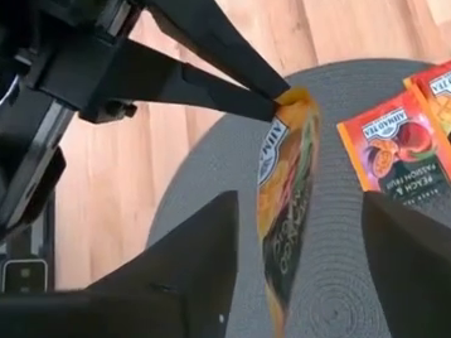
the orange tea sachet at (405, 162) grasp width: 0.06 meters
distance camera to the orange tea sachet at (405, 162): 0.28 meters
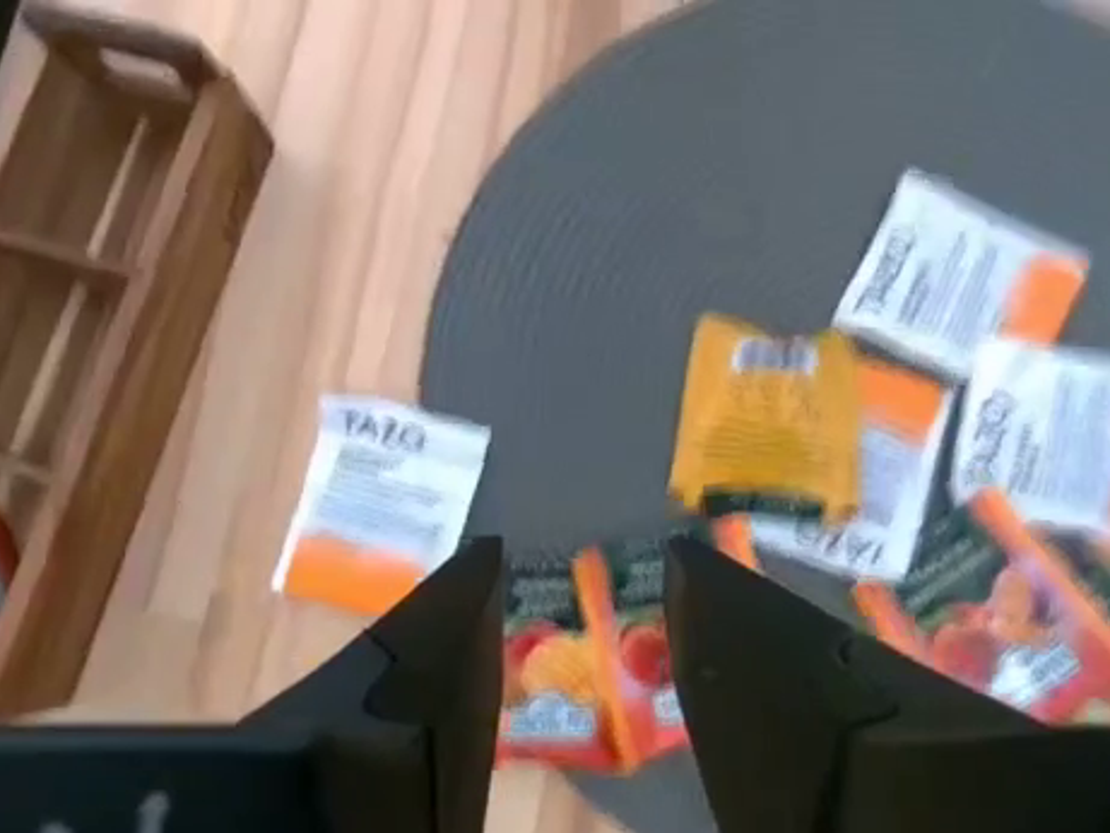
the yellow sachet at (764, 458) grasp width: 0.06 meters
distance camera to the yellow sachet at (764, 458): 0.29 meters
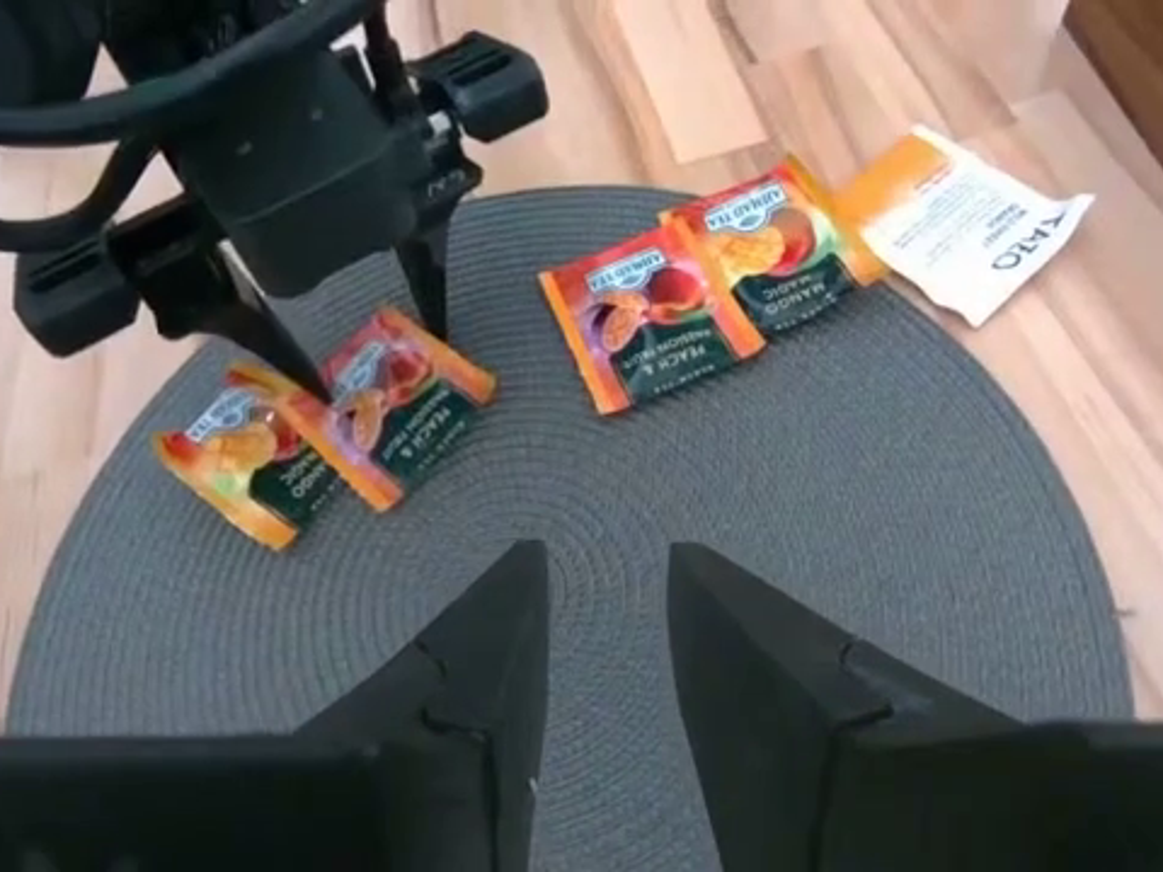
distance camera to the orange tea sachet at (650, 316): 0.31 meters
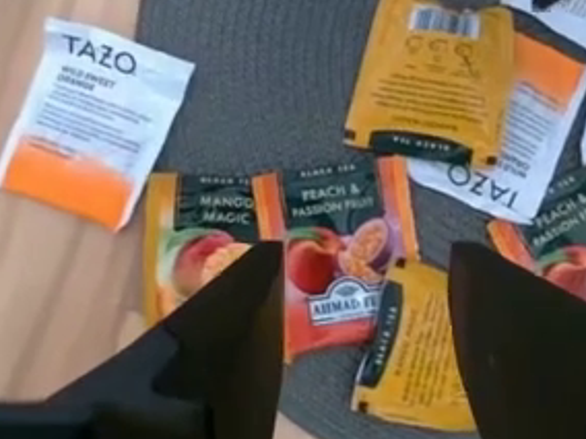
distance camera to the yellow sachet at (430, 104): 0.28 meters
